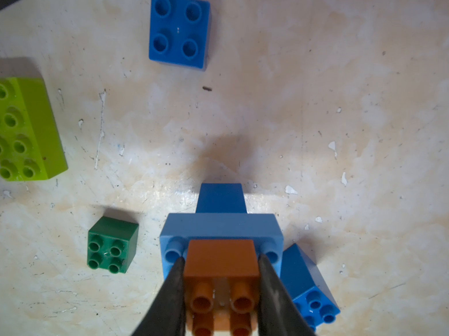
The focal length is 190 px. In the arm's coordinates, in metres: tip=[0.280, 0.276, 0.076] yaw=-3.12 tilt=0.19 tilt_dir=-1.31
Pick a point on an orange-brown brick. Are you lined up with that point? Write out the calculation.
Orange-brown brick: pixel (221, 253)
Spot straight below the gripper: (220, 267)
Error right in the image ~ 0.000 m
Error up in the image ~ 0.012 m
Image right, in the arm's axes = (cos(yaw), sin(yaw)) = (cos(-3.12), sin(-3.12)) = (-1.000, -0.022)
Image up, in the arm's axes = (-sin(yaw), cos(yaw)) = (0.022, -1.000)
Move = error right * image right + error up * image up = 0.000 * (-1.000, -0.022) + 0.012 * (0.022, -1.000) = (0.000, -0.012) m
Goal = tip + move = (0.280, 0.276) + (0.000, -0.012) = (0.280, 0.264) m
Distance to move = sqrt(0.000**2 + (-0.012)**2) = 0.012 m
Lined up (within 0.02 m)? 0.012 < 0.02, so yes
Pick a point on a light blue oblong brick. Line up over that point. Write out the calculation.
Light blue oblong brick: pixel (220, 226)
Spot straight below the gripper: (220, 267)
Error right in the image ~ -0.001 m
Error up in the image ~ 0.013 m
Image right, in the arm's axes = (cos(yaw), sin(yaw)) = (cos(-3.12), sin(-3.12)) = (-1.000, -0.022)
Image up, in the arm's axes = (-sin(yaw), cos(yaw)) = (0.022, -1.000)
Move = error right * image right + error up * image up = -0.001 * (-1.000, -0.022) + 0.013 * (0.022, -1.000) = (0.001, -0.013) m
Goal = tip + move = (0.280, 0.276) + (0.001, -0.013) = (0.281, 0.263) m
Distance to move = sqrt(0.001**2 + (-0.013)**2) = 0.013 m
Already lined up (within 0.02 m)? 0.013 < 0.02, so yes
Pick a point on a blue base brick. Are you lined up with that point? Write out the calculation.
Blue base brick: pixel (220, 198)
Spot straight below the gripper: (220, 267)
Error right in the image ~ -0.003 m
Error up in the image ~ 0.012 m
Image right, in the arm's axes = (cos(yaw), sin(yaw)) = (cos(-3.12), sin(-3.12)) = (-1.000, -0.022)
Image up, in the arm's axes = (-sin(yaw), cos(yaw)) = (0.022, -1.000)
Move = error right * image right + error up * image up = -0.003 * (-1.000, -0.022) + 0.012 * (0.022, -1.000) = (0.003, -0.012) m
Goal = tip + move = (0.280, 0.276) + (0.003, -0.012) = (0.283, 0.264) m
Distance to move = sqrt(0.003**2 + (-0.012)**2) = 0.012 m
Lined up (within 0.02 m)? 0.012 < 0.02, so yes
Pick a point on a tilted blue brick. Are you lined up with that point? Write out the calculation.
Tilted blue brick: pixel (305, 277)
Spot straight below the gripper: (220, 267)
Error right in the image ~ 0.059 m
Error up in the image ~ -0.042 m
Image right, in the arm's axes = (cos(yaw), sin(yaw)) = (cos(-3.12), sin(-3.12)) = (-1.000, -0.022)
Image up, in the arm's axes = (-sin(yaw), cos(yaw)) = (0.022, -1.000)
Move = error right * image right + error up * image up = 0.059 * (-1.000, -0.022) + (-0.042) * (0.022, -1.000) = (-0.060, 0.041) m
Goal = tip + move = (0.280, 0.276) + (-0.060, 0.041) = (0.220, 0.317) m
Distance to move = sqrt((-0.060)**2 + 0.041**2) = 0.073 m
Lined up (within 0.02 m)? 0.073 >= 0.02, so no
